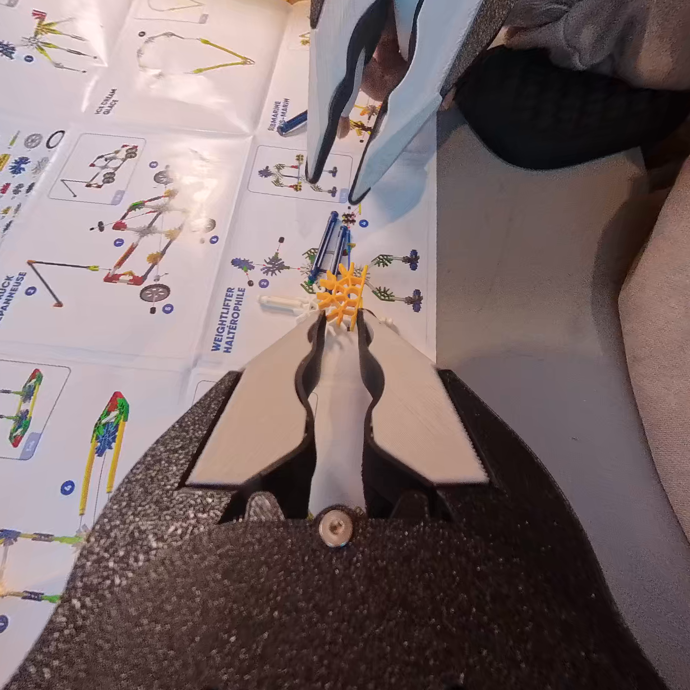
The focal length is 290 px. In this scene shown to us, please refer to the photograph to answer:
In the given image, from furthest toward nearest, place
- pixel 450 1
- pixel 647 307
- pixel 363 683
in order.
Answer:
pixel 647 307
pixel 450 1
pixel 363 683

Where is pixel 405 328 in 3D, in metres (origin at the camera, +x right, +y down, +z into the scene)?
(0.038, -0.010, 0.184)

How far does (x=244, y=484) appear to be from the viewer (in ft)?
0.206

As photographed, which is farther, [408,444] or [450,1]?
[450,1]

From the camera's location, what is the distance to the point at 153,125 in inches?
9.13

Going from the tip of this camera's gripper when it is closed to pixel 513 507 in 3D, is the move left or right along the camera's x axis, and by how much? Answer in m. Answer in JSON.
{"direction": "right", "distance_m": 0.035}

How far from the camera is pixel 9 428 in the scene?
0.519 feet

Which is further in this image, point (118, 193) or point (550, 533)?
point (118, 193)

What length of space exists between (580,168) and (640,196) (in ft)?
0.155

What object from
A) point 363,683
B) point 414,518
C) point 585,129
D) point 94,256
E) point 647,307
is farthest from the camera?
point 585,129

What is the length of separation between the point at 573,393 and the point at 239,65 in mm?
367

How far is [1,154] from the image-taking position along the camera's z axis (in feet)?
0.715

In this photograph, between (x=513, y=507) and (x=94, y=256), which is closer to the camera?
(x=513, y=507)

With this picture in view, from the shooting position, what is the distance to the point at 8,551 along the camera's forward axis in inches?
5.54

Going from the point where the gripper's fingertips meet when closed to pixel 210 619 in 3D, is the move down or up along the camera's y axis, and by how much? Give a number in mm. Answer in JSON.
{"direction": "down", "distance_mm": 54}

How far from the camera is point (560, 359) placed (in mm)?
178

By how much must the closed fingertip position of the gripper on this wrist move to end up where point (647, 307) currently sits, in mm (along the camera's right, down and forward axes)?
(166, -6, 6)

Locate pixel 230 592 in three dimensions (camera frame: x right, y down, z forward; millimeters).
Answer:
(-18, 38, 44)

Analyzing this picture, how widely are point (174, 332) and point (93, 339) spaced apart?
0.048 metres

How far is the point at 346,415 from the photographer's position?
0.166 meters

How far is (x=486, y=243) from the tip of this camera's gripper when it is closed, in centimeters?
12.7

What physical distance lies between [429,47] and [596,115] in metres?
0.171

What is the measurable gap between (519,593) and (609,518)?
16.2cm

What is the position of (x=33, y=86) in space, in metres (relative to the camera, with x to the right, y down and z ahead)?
(-0.255, -0.211, 0.237)

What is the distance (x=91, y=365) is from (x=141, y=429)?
0.052 meters

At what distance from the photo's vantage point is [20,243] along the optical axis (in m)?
0.196

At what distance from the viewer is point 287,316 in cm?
18.5
